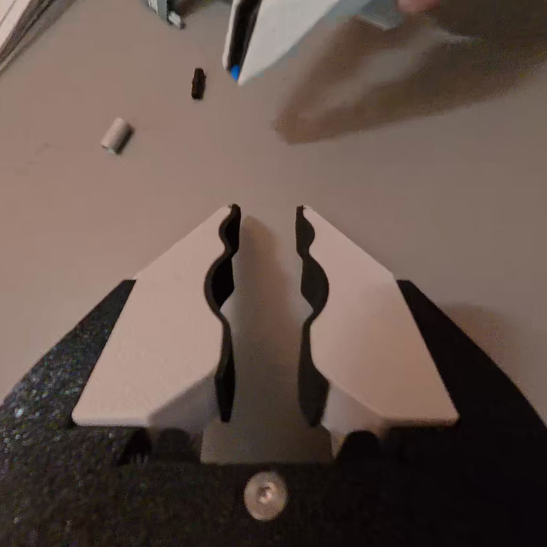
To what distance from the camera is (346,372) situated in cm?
7.4

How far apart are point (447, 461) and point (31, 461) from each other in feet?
0.22

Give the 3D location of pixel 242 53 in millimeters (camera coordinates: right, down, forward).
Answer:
(-11, -80, 124)

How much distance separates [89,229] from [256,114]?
9.7cm

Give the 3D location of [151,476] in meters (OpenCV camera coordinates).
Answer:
(-0.018, 0.029, 0.054)

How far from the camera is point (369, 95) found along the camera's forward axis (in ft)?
0.56

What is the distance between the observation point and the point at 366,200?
0.526 ft

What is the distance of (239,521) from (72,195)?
166mm

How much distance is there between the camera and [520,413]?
0.220ft

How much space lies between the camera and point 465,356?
0.08 metres

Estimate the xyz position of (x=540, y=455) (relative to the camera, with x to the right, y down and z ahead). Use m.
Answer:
(0.043, 0.029, 0.062)

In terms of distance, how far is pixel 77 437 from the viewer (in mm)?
63

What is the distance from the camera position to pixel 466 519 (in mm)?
51

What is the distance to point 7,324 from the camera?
0.518 feet

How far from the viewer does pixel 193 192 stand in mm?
166
